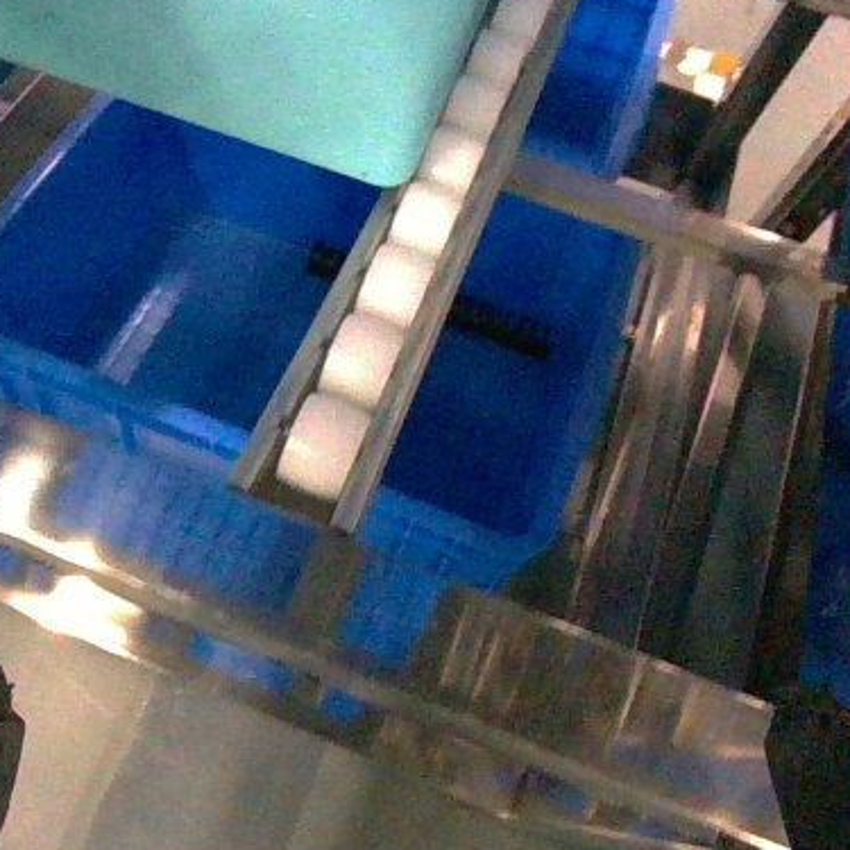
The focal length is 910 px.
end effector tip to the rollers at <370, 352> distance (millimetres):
215
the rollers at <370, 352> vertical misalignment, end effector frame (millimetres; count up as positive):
-42
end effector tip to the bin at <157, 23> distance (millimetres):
289
